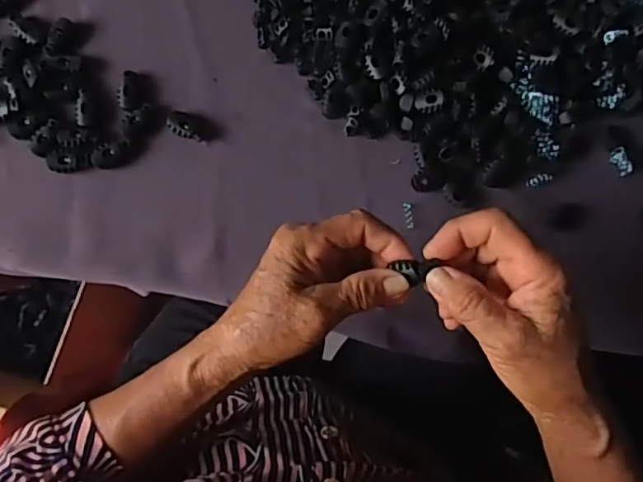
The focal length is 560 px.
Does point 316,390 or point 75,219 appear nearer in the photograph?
point 75,219

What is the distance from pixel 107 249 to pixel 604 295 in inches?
15.27

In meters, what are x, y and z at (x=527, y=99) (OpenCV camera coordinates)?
(0.153, -0.105, 0.414)

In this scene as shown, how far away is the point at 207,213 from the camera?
0.411 m

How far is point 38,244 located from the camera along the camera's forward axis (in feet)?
1.301

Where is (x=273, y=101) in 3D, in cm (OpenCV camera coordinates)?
(-3.6, -10.4, 41.7)

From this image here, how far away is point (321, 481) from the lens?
30.2 cm

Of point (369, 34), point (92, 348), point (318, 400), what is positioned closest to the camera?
point (369, 34)

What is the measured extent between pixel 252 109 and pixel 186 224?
99mm

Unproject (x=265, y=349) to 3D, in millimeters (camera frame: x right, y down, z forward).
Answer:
(-30, 58, 296)

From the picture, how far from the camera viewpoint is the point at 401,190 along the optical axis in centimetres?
42.3

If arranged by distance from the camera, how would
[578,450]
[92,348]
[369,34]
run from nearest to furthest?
1. [578,450]
2. [369,34]
3. [92,348]

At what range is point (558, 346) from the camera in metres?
0.279

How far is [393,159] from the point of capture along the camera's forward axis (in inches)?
16.74

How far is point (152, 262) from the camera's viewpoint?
1.326 feet

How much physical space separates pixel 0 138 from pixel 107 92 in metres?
0.082

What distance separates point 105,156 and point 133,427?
7.63 inches

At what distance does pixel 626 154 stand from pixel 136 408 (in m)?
0.401

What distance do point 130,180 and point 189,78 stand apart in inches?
3.44

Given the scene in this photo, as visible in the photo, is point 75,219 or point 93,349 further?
point 93,349

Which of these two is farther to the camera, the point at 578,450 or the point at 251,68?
the point at 251,68

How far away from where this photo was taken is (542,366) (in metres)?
0.280

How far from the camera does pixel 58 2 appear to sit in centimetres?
41.1
